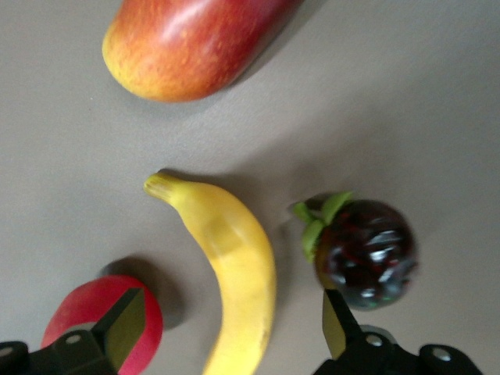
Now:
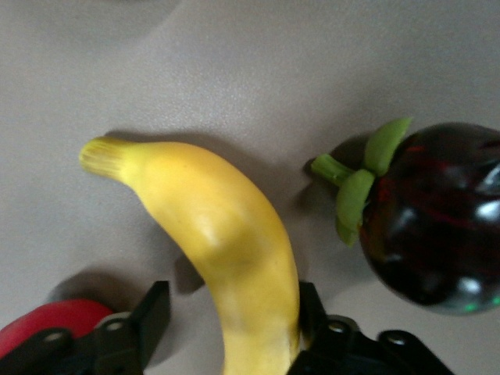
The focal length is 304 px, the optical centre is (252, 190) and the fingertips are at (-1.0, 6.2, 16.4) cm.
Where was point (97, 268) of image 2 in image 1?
[138, 255]
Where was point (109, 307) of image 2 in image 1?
[143, 283]
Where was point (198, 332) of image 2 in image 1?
[203, 308]
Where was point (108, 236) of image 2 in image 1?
[151, 234]
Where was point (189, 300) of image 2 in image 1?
[200, 285]
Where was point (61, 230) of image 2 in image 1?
[118, 226]
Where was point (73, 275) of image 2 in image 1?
[121, 258]
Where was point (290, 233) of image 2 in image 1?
[275, 249]
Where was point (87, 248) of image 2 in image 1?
[134, 241]
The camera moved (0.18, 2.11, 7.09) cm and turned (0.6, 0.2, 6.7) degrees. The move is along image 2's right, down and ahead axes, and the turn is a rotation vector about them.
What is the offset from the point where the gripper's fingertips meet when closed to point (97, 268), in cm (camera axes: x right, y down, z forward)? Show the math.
In image 1: (138, 255)
Lens distortion: small
With the camera's turn undone = (138, 255) rotated by (-0.6, -0.2, -6.7) degrees = (145, 271)
Disparity in x = 145 - 97 = 48 px
Pixels from centre = 145 - 252 = -107 px
Depth = (focal length * move right - pixels from centre * move ahead) / disparity = (304 * 0.18 - (-107) * 7.09) / 48 = (54.72 - (-758.63)) / 48 = 813.35 / 48 = 16.9 cm
Right of the camera = (x - centre x) * depth / focal length = (97 - 252) * 16.9 / 304 = -8.6 cm
Down from the camera = (y - centre y) * depth / focal length = (268 - 190) * 16.9 / 304 = 4.3 cm
From the fingertips = (right, down, depth) - fingertips = (-8.6, 4.3, 16.9) - (-1.0, 6.2, 16.4) = (-7.6, -1.9, 0.5) cm
Would closing now pinch that exact spot? no
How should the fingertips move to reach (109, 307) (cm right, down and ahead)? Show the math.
In image 1: (143, 283)
Lens distortion: small
With the camera's turn undone = (143, 283) rotated by (-0.6, -0.2, -6.7) degrees = (153, 299)
Disparity in x = 153 - 109 = 44 px
Pixels from centre = 153 - 252 = -99 px
Depth = (focal length * move right - pixels from centre * move ahead) / disparity = (304 * 0.18 - (-99) * 7.09) / 44 = (54.72 - (-701.91)) / 44 = 756.63 / 44 = 17.2 cm
Right of the camera = (x - centre x) * depth / focal length = (109 - 252) * 17.2 / 304 = -8.1 cm
Down from the camera = (y - centre y) * depth / focal length = (307 - 190) * 17.2 / 304 = 6.6 cm
From the fingertips = (right, down, depth) - fingertips = (-8.1, 6.6, 17.2) - (-1.0, 6.2, 16.4) = (-7.1, 0.4, 0.8) cm
Would closing now pinch that exact spot? no
